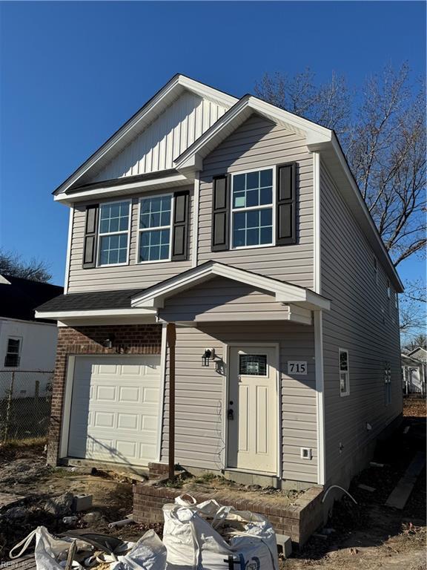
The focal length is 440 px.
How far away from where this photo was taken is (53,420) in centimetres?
980

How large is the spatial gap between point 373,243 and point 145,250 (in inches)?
274

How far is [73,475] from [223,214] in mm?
6013

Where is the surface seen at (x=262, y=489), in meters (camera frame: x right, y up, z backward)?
(0.78, -3.23, -7.03)

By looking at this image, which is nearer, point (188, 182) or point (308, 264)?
point (308, 264)

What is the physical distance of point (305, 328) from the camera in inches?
292

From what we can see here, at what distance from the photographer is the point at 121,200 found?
10.1 metres

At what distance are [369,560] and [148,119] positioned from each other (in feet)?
31.0

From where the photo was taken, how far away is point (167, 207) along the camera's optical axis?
9602mm

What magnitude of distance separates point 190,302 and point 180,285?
346 mm

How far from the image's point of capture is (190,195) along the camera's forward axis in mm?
9320

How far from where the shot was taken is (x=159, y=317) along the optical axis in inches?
307

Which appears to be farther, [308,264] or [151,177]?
[151,177]

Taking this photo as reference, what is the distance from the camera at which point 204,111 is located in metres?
10.0

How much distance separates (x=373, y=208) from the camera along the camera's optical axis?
74.6 feet

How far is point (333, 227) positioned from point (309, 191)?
118 cm

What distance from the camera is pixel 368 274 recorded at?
12750 mm

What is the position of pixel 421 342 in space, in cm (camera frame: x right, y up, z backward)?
(2700, -746, -5775)

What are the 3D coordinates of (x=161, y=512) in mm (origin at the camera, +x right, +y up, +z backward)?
(-765, -3326, -6512)

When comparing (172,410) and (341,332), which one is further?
(341,332)

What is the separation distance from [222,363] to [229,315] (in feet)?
4.03
